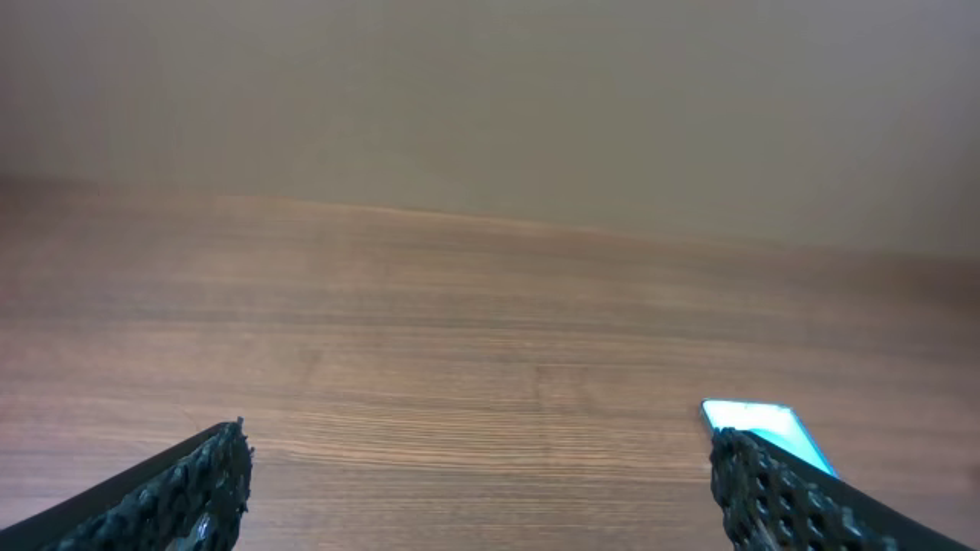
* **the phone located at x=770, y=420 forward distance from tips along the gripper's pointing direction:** 20.5 centimeters
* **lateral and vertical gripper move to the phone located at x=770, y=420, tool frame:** 20.4 centimeters to the right, 17.9 centimeters down
